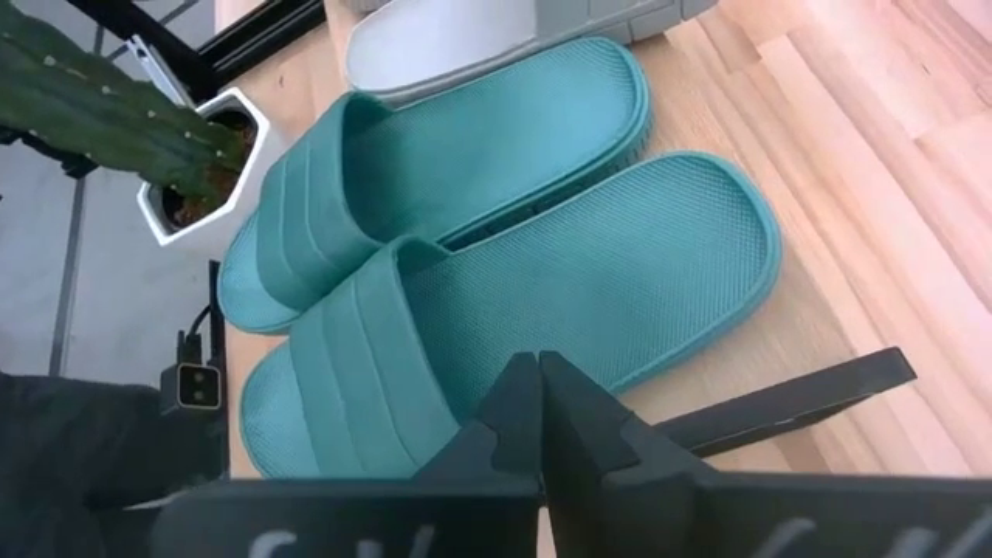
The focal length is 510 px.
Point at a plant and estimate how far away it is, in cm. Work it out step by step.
Pixel: (101, 115)
Endpoints: (82, 152), (126, 76)
Apparent span = sqrt((126 - 82)**2 + (152 - 76)**2) = 88 px
True span ~ 6.0 cm
Distance from the camera = focal length * true span / apparent span = 510 * 6.0 / 88 = 34.8 cm
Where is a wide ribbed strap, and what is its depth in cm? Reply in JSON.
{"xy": [380, 420], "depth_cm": 19.7}
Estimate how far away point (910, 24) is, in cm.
35.9
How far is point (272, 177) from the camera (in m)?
0.281
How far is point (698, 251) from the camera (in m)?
0.193
